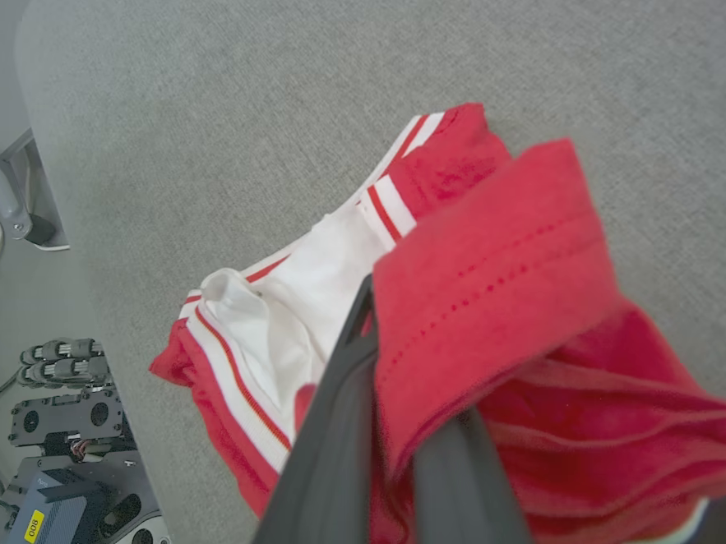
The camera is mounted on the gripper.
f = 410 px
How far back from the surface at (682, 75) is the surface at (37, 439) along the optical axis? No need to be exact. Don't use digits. thirty-four centimetres
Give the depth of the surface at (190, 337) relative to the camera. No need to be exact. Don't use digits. nineteen centimetres
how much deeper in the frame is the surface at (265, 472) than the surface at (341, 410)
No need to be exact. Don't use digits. nine centimetres
